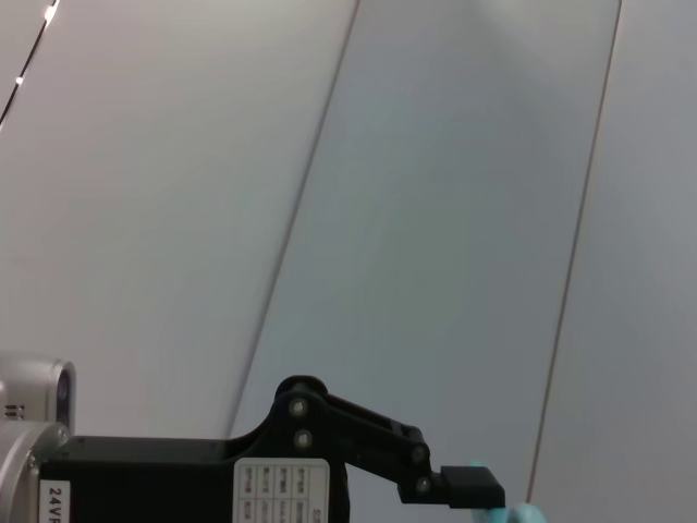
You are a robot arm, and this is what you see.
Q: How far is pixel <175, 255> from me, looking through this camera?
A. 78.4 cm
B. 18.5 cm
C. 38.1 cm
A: A. 78.4 cm
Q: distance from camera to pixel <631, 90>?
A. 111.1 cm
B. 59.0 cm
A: B. 59.0 cm
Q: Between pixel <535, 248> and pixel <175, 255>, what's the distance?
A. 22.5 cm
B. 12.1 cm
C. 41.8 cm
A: C. 41.8 cm
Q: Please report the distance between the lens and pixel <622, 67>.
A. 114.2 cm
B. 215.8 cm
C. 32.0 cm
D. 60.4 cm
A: D. 60.4 cm
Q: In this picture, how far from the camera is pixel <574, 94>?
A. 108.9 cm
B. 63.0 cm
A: B. 63.0 cm
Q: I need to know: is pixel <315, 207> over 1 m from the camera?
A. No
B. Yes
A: A. No
